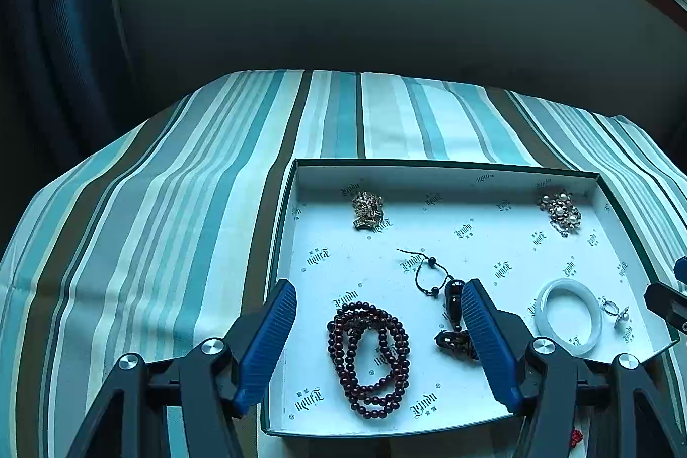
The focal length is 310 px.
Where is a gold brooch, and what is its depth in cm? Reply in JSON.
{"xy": [367, 210], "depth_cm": 25.9}
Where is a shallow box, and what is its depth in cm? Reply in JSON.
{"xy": [480, 170], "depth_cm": 28.0}
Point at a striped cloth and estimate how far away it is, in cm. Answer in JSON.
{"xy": [177, 210], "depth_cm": 25.1}
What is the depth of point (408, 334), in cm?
20.1
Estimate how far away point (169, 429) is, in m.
0.131
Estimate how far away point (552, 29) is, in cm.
61.2
